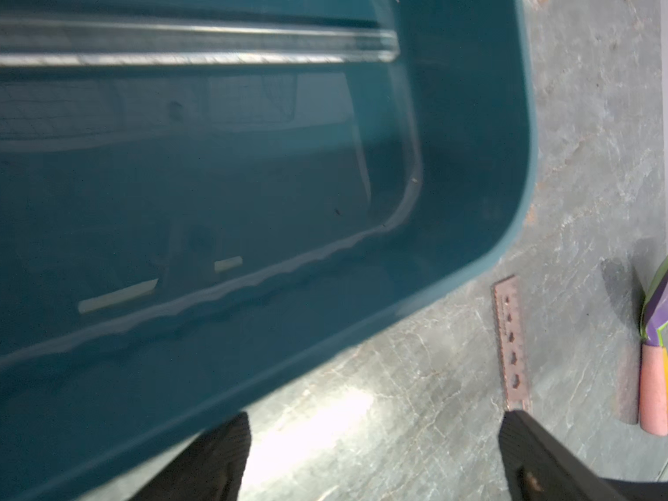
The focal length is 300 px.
TCP correction for the dark teal storage box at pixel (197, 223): left: 67 mm / up: 47 mm
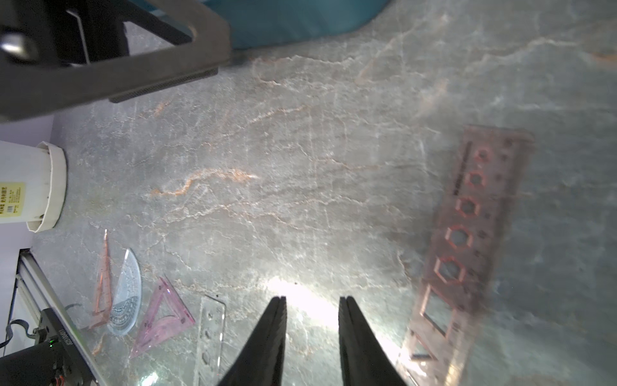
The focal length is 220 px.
TCP correction for the brown ruler at pixel (496, 151): right: 104 mm / up: 50 mm
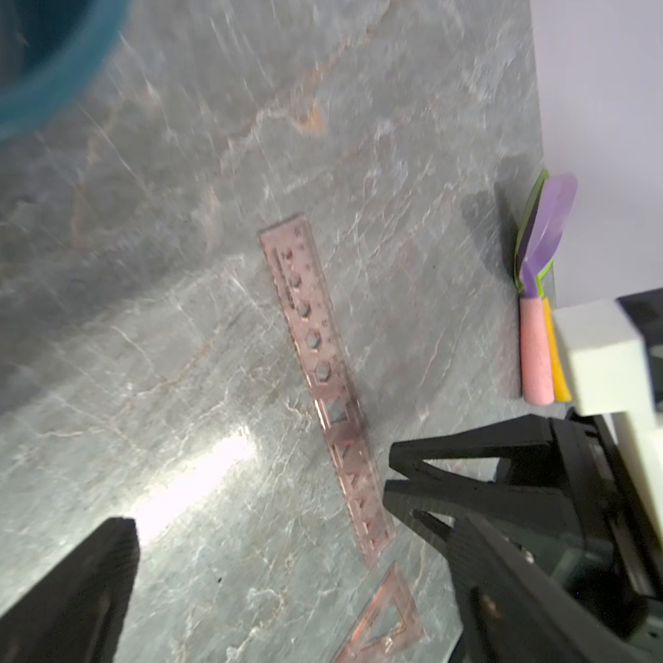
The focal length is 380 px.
TCP correction for the smoky brown straight ruler at pixel (287, 242): right: 1 mm / up: 39 mm
